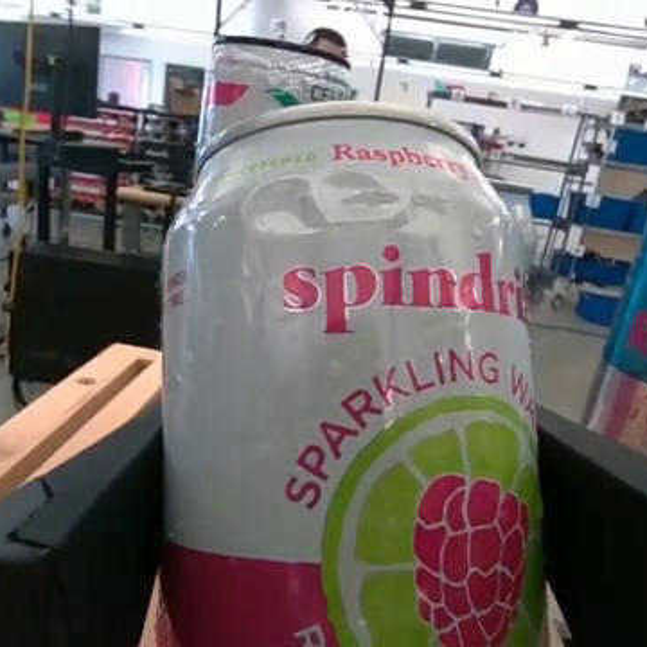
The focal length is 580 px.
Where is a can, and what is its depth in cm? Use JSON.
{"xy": [353, 441], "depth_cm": 7.5}
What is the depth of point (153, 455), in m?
0.087
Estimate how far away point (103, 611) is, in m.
0.072
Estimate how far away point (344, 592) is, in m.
0.072
